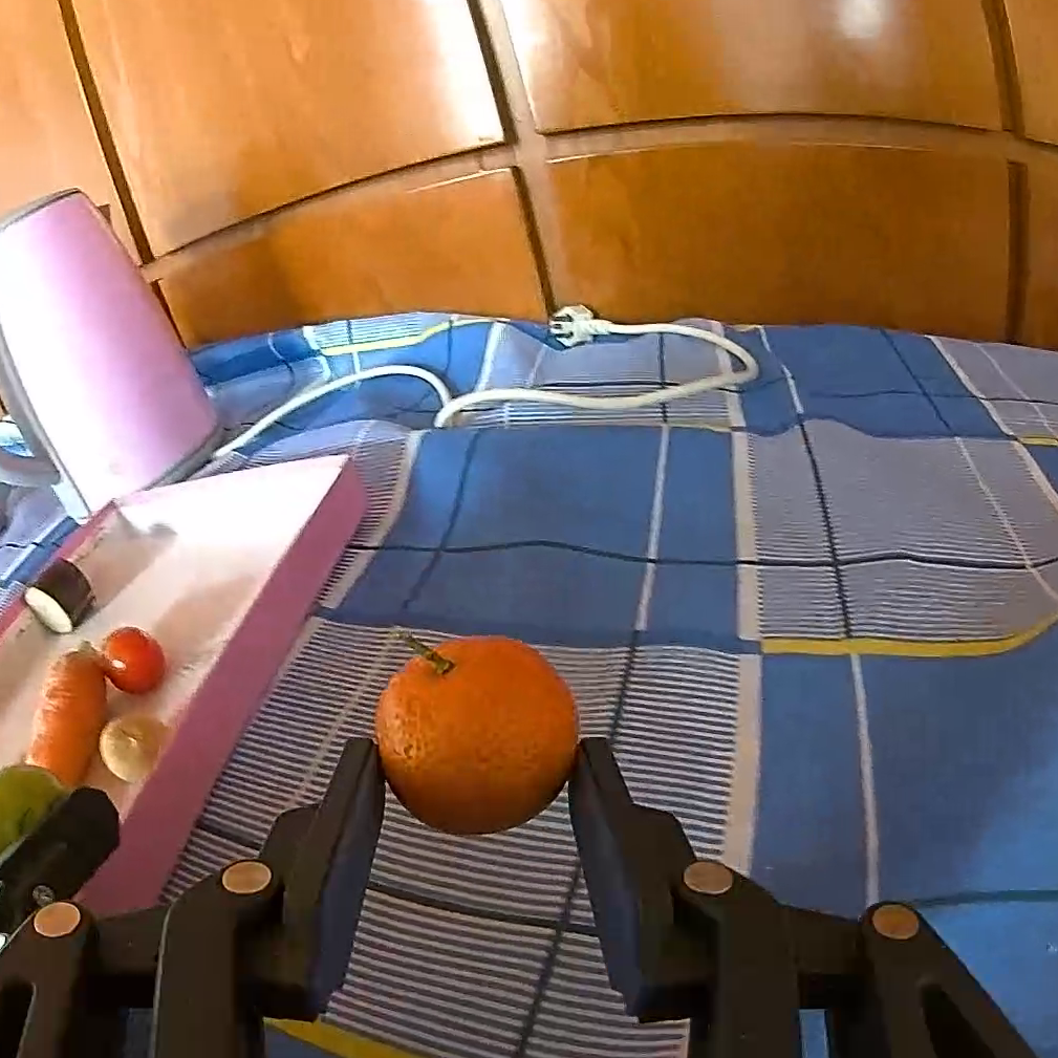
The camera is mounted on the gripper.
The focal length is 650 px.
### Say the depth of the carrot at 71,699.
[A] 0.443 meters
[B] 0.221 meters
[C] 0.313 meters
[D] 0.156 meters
[B] 0.221 meters

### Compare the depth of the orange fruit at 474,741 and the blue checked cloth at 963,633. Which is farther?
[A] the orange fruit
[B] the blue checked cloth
[B] the blue checked cloth

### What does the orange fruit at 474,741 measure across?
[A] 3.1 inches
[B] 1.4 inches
[B] 1.4 inches

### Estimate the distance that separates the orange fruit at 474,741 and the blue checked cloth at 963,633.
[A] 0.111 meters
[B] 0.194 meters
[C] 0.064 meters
[B] 0.194 meters

